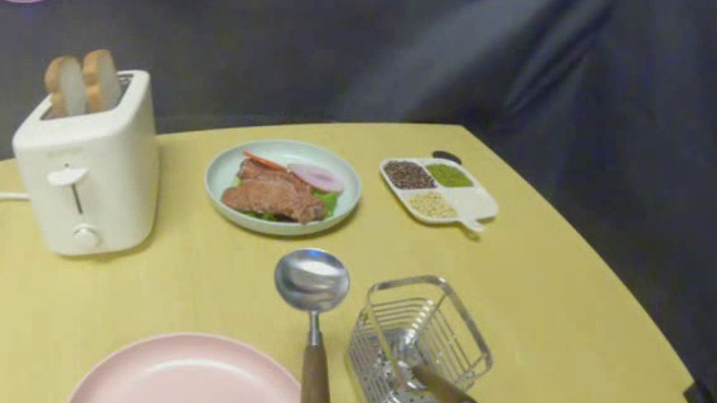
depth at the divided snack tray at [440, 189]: 63.1 centimetres.
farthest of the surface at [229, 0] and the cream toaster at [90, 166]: The surface at [229, 0].
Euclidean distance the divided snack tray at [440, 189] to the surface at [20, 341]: 59.4 centimetres.
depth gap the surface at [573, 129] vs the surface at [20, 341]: 67.4 centimetres.
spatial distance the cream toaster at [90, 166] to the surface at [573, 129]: 102.3 centimetres.
